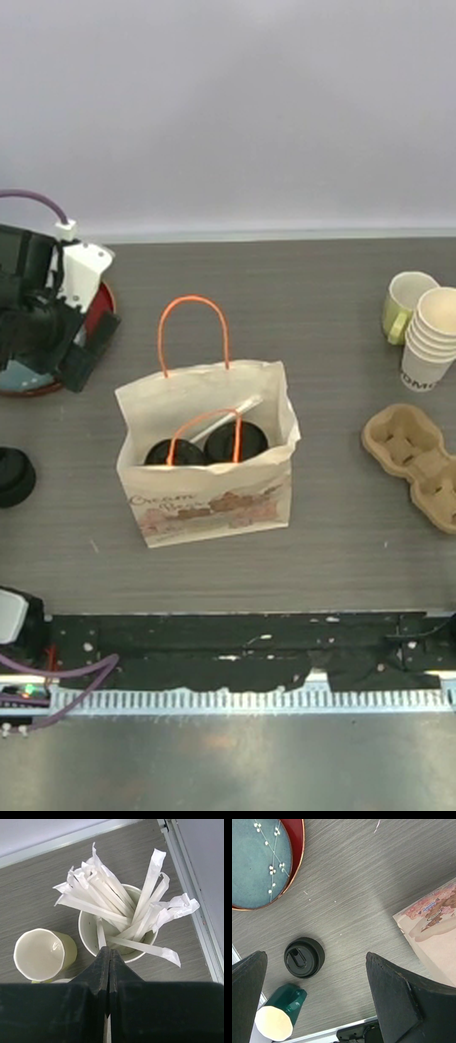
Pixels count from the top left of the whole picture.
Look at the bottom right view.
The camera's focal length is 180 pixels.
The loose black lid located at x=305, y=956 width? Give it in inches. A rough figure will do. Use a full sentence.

The real width of the loose black lid located at x=305, y=956 is roughly 4 inches.

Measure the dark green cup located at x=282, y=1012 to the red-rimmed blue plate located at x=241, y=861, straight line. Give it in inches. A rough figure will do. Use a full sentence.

The vector from the dark green cup located at x=282, y=1012 to the red-rimmed blue plate located at x=241, y=861 has a length of 13 inches.

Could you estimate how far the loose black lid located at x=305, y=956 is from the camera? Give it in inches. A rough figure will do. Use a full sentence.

The camera depth at the loose black lid located at x=305, y=956 is 15 inches.

